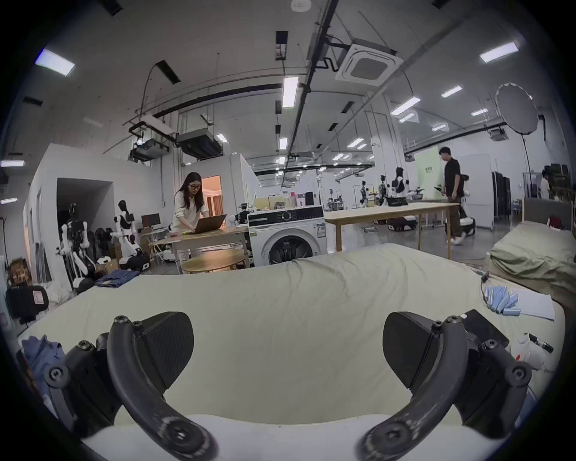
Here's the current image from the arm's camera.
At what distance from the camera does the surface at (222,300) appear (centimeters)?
Around 54.7 centimeters
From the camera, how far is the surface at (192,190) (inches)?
Around 66.7 inches
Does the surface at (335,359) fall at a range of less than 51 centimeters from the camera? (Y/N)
Y
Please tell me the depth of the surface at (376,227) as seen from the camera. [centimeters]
Around 423.8 centimeters
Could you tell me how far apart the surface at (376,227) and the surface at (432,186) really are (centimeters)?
Around 203.3 centimeters
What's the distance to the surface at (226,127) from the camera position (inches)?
Around 274.1 inches
